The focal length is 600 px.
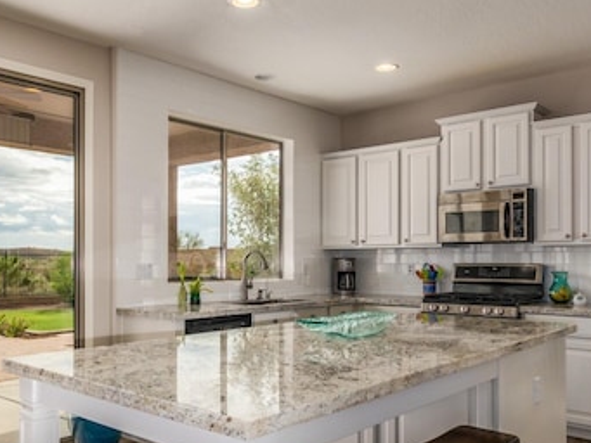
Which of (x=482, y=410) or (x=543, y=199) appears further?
(x=543, y=199)

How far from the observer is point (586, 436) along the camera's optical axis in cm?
399

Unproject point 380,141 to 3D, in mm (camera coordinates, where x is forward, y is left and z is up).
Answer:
(5812, -812, 768)

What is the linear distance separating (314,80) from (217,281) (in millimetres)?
1807

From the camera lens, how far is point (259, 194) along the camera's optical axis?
5.39 meters

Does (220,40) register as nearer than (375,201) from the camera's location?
Yes

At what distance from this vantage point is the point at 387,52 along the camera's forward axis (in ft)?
13.9

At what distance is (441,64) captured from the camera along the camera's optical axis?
4524 millimetres

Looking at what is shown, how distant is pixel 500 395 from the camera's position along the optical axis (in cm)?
231

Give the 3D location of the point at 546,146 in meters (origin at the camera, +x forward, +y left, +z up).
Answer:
(4.43, -1.83, 0.54)

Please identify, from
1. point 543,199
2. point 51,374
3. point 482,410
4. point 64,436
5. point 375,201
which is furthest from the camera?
point 375,201

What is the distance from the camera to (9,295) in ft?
11.8

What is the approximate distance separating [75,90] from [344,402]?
3.31 metres

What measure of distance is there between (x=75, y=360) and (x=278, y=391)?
74cm

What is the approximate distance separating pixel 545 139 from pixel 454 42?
104 centimetres

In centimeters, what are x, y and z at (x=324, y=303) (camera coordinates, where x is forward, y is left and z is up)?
(498, -24, -69)

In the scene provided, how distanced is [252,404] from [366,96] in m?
4.44

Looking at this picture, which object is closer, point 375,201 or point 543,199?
point 543,199

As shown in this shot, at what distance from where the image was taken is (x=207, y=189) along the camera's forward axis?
4.90 metres

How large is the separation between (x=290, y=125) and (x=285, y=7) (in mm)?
2083

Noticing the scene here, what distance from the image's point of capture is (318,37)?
3940mm

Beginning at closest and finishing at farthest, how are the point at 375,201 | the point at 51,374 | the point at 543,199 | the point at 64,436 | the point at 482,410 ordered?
the point at 51,374 → the point at 482,410 → the point at 64,436 → the point at 543,199 → the point at 375,201

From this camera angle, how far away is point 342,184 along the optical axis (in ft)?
18.8
